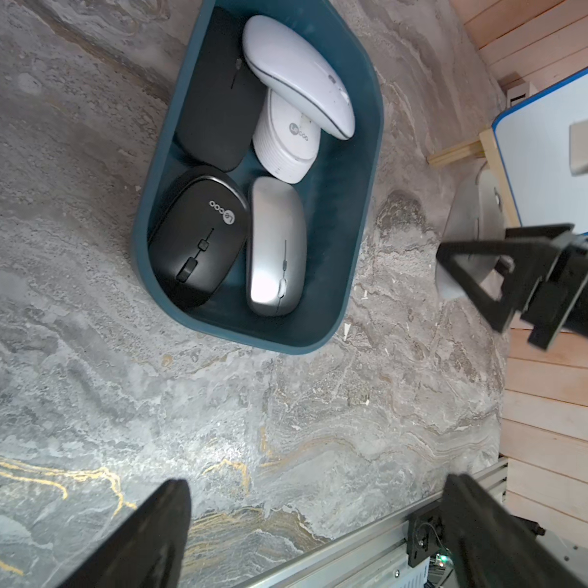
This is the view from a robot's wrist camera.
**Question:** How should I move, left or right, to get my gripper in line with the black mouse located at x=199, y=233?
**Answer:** left

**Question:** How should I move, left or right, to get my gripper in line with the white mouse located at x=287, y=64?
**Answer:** left

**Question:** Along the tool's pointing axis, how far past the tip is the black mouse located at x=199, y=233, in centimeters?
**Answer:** approx. 15.4 centimeters

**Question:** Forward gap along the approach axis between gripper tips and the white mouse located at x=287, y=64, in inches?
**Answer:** approx. 8.8 inches

